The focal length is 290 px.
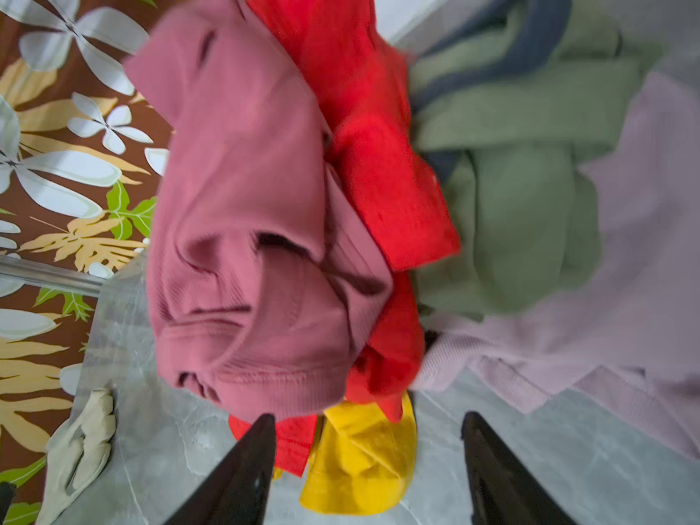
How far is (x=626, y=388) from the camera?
0.152m

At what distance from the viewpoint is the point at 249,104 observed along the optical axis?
0.126 m

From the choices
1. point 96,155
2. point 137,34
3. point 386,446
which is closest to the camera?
point 386,446

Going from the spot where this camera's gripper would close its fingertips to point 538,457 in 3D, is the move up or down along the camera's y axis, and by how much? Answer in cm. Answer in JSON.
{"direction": "down", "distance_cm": 6.2}

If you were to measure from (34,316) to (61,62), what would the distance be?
23.33 inches

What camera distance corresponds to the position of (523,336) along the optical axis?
0.171 meters

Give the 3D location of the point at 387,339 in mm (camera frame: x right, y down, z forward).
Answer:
(18, 34, 137)

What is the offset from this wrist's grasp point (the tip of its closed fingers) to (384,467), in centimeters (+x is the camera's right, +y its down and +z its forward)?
(2.1, 8.8, 11.6)

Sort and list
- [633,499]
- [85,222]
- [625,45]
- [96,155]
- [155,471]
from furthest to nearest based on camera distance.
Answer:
[85,222], [96,155], [155,471], [633,499], [625,45]

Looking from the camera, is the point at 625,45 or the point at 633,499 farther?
the point at 633,499

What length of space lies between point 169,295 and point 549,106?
0.596ft

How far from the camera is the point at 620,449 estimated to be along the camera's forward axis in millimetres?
154

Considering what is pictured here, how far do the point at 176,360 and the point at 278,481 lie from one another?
0.206 meters

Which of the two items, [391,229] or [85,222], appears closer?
[391,229]

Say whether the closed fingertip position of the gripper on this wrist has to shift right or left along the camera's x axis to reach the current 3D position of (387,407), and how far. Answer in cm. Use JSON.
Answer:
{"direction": "right", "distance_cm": 2.1}

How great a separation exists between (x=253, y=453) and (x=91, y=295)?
959 mm

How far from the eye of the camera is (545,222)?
109 mm

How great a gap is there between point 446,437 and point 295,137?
206 mm

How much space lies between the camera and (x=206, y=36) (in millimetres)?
135

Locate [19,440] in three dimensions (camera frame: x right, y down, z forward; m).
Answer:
(-0.655, 0.331, 0.624)

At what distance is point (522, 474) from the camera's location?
0.213 ft

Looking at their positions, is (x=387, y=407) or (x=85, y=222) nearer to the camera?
(x=387, y=407)

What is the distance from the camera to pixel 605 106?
4.22 inches

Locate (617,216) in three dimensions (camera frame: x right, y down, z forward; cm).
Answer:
(14.6, -2.3, 15.2)

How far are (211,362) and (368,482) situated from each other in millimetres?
165

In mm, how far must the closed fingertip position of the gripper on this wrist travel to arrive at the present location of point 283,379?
44

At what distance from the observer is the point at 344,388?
0.138 m
